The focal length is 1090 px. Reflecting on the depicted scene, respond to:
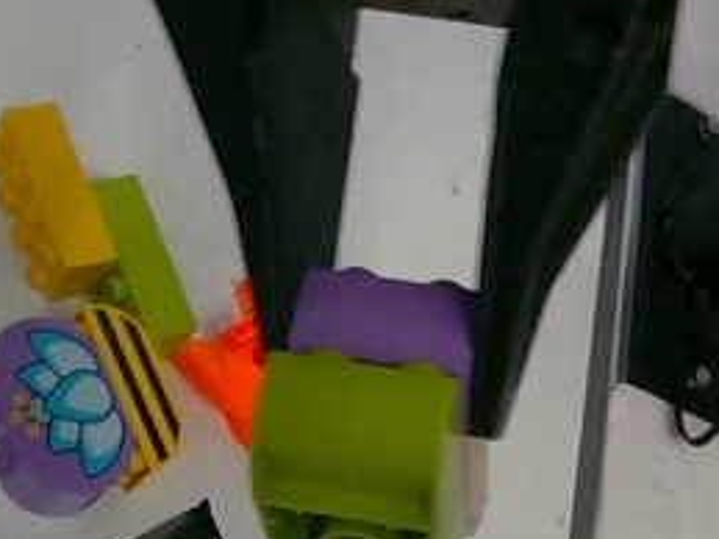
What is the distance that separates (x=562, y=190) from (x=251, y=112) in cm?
4.8

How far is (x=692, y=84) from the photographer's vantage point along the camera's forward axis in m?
0.666

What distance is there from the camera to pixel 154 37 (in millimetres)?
499

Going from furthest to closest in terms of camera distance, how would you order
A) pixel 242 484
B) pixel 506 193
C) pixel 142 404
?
pixel 242 484, pixel 142 404, pixel 506 193

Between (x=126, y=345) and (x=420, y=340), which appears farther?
(x=126, y=345)

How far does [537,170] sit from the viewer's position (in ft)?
0.532

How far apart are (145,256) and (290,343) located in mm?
236

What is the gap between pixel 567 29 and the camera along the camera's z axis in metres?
0.150

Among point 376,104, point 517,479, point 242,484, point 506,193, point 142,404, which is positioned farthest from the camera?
point 376,104

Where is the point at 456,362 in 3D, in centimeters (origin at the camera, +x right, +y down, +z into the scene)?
(1.6, 1.5, 18.0)

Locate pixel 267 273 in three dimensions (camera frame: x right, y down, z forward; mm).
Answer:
(-15, 1, 184)

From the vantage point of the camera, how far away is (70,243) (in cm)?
40.3

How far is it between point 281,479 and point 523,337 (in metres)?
0.046

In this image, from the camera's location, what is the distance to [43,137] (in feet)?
1.365

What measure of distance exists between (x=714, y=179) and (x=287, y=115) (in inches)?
16.82

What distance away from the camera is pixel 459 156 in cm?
55.4

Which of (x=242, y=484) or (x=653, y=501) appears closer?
(x=242, y=484)

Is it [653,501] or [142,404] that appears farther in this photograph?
[653,501]

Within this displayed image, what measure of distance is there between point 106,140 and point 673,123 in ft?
1.075

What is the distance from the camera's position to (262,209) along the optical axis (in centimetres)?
17.9

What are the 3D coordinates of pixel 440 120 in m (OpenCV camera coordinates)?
(0.042, -0.074, 0.559)

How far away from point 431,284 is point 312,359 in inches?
0.96

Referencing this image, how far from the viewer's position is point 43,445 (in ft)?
1.200
